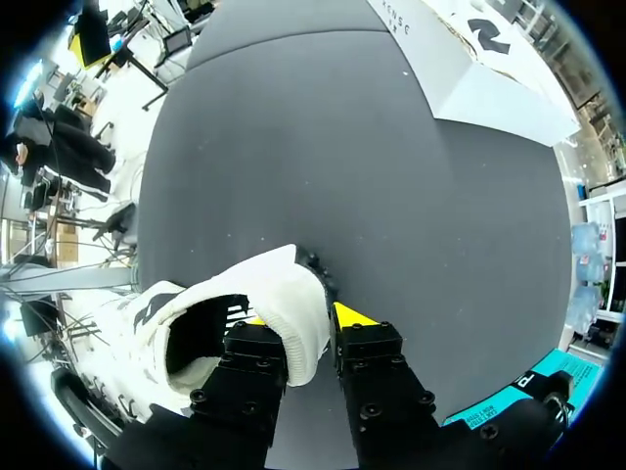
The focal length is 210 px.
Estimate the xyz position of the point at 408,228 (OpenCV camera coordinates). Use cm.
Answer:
(8.5, -0.2, 17.6)

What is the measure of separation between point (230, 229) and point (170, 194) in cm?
10.5

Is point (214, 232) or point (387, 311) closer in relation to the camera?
point (387, 311)

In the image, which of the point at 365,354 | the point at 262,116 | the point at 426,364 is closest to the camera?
the point at 365,354

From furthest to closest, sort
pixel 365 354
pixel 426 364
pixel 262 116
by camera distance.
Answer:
1. pixel 262 116
2. pixel 426 364
3. pixel 365 354

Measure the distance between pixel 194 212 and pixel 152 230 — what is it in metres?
0.08

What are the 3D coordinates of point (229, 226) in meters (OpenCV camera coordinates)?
(-0.085, -0.004, 0.195)

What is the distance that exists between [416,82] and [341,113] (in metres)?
0.12

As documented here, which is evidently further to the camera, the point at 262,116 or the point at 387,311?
the point at 262,116

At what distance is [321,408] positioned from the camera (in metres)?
0.17

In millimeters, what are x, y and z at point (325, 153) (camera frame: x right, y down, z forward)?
(10, -75, 190)

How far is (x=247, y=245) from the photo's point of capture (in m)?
0.19

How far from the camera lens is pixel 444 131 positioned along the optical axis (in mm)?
178

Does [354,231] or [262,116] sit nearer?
[354,231]

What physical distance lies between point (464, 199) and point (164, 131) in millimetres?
398

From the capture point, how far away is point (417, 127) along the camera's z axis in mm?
182

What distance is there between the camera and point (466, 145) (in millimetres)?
174

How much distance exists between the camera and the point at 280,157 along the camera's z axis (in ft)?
0.64

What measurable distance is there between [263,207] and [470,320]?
0.25 metres

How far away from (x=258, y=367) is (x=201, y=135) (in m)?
0.26

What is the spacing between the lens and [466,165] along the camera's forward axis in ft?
0.57

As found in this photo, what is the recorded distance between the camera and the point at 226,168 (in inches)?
7.93

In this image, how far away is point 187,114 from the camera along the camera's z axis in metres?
0.22
